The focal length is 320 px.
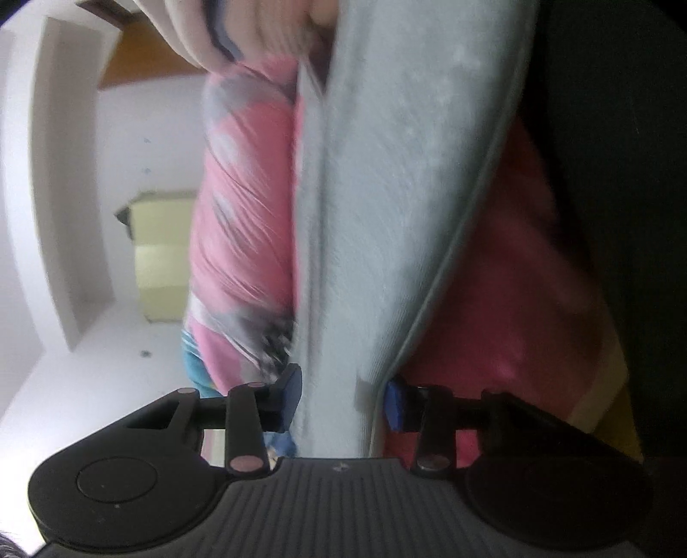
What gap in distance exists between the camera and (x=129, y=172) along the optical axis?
7.221 ft

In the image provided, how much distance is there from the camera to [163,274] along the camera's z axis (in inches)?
89.68

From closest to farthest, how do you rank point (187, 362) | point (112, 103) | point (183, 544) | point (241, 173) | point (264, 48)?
point (183, 544) → point (264, 48) → point (241, 173) → point (187, 362) → point (112, 103)

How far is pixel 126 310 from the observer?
2615mm

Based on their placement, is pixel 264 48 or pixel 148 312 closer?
pixel 264 48

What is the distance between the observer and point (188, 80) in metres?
1.940

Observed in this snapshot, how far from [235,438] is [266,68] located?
935 millimetres

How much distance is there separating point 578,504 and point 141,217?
2.663 m

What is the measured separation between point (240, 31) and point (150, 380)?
2.237 m

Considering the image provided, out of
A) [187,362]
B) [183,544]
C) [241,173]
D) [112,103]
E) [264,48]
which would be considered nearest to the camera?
[183,544]

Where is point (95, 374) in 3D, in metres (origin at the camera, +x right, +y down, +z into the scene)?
(-1.863, 0.591, 1.836)

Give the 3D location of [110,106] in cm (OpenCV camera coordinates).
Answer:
(-198.4, -162.5, 183.8)

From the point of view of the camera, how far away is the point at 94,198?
2183 millimetres

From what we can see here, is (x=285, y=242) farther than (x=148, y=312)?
No

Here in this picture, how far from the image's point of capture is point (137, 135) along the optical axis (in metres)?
2.071

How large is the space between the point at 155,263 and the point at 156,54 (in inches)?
66.33

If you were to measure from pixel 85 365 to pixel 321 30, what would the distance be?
2699 millimetres

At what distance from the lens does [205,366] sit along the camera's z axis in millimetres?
988

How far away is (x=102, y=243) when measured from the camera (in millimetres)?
2397

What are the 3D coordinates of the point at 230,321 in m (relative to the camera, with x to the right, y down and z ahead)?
(-0.307, 0.069, 0.837)

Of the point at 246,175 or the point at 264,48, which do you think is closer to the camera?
the point at 264,48

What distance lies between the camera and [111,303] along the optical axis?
268.4 cm

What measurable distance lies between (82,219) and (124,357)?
56.03 inches
